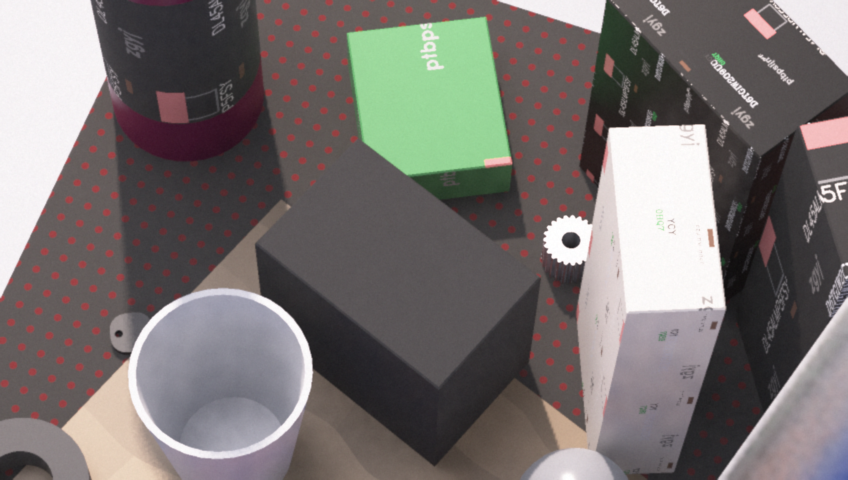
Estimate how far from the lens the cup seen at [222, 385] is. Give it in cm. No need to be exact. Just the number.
113
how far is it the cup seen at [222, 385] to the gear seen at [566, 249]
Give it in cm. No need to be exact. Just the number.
18
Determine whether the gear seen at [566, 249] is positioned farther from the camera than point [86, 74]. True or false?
false
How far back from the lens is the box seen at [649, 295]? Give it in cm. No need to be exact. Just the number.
96
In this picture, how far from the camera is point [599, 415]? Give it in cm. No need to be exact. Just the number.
107
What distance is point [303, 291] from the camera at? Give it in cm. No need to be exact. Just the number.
107
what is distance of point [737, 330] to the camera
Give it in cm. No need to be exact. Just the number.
116
